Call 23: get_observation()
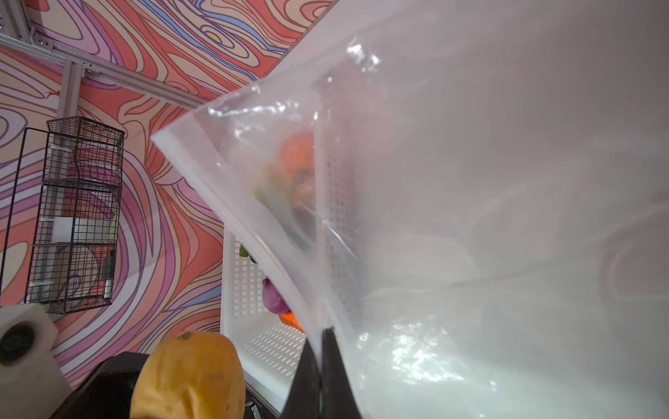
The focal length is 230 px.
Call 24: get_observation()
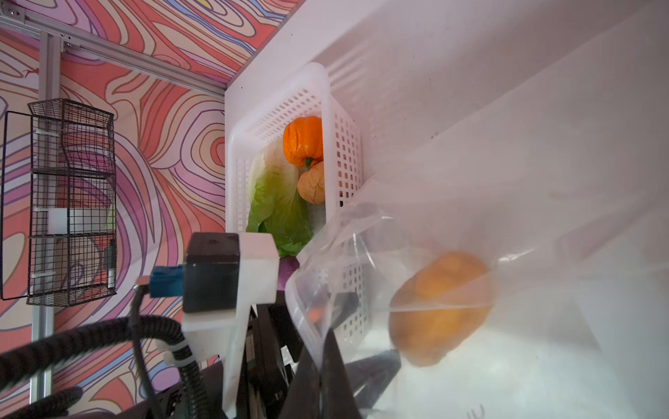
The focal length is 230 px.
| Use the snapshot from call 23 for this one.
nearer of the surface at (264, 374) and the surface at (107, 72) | surface at (264, 374) |
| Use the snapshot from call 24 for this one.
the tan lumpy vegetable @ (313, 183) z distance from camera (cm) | 31.4 |
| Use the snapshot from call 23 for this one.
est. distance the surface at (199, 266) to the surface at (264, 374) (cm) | 51.5 |
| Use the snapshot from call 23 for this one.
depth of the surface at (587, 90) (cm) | 18.7 |
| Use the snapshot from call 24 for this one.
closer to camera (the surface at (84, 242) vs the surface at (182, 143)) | surface at (84, 242) |
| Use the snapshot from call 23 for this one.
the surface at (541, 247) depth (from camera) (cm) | 19.8 |
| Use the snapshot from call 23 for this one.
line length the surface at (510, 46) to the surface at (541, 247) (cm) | 18.0 |
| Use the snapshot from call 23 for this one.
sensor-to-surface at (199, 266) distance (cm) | 73.1 |
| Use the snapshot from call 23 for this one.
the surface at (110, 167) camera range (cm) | 57.5 |
